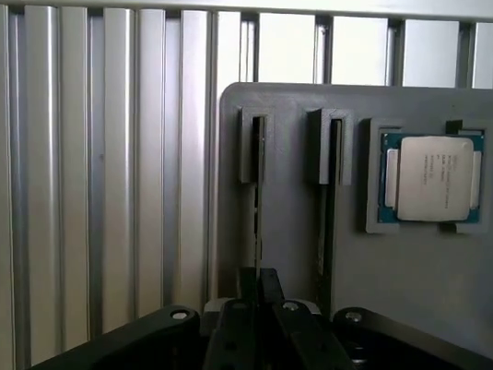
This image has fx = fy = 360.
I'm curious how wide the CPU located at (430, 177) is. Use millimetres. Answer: 52 mm.
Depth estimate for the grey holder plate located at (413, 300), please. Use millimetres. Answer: 196 mm.
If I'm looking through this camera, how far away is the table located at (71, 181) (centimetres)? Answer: 19.2 cm.
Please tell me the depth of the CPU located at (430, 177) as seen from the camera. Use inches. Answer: 7.0 in.
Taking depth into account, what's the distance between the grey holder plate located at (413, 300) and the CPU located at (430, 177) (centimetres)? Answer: 6.9 cm.
